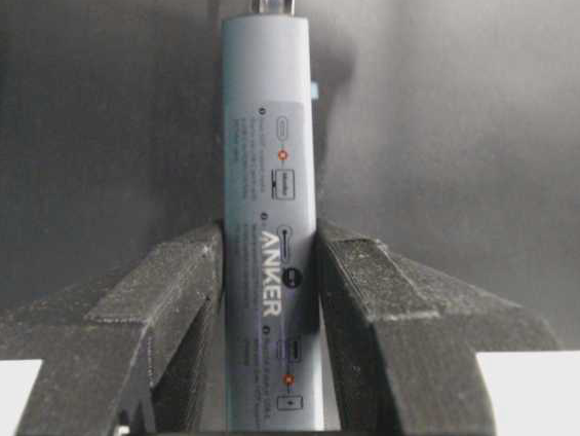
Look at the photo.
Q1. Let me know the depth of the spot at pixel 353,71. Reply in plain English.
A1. The range from the camera to the spot at pixel 353,71 is 0.212m.

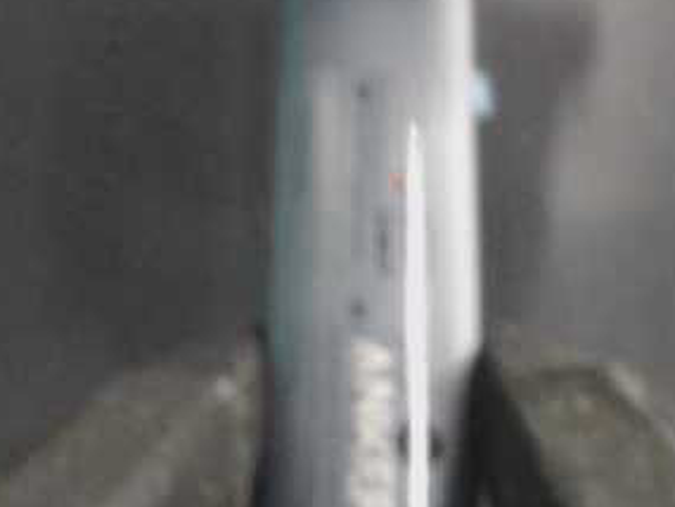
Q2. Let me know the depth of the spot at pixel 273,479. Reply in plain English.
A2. The range from the camera to the spot at pixel 273,479 is 0.147m.

